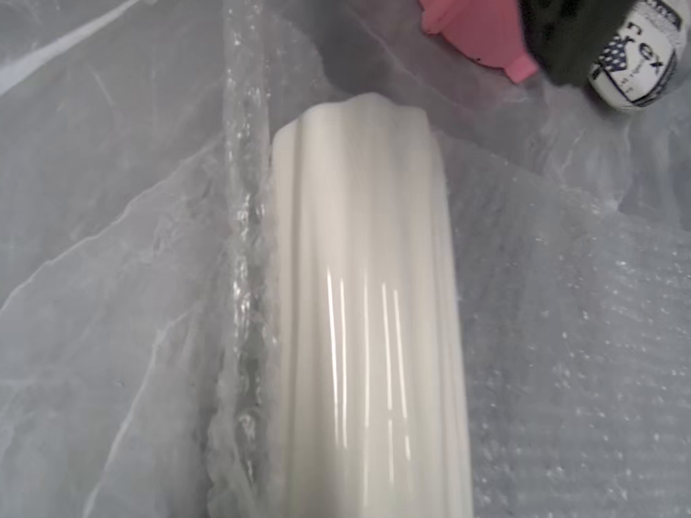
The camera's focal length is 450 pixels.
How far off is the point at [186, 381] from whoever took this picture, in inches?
5.4 in.

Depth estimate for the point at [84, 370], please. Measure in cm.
12.0 cm.

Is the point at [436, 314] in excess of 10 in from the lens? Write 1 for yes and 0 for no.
0

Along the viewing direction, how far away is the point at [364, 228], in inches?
4.4 in.

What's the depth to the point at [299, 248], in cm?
11.2 cm.

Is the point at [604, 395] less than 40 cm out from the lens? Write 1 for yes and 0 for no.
1

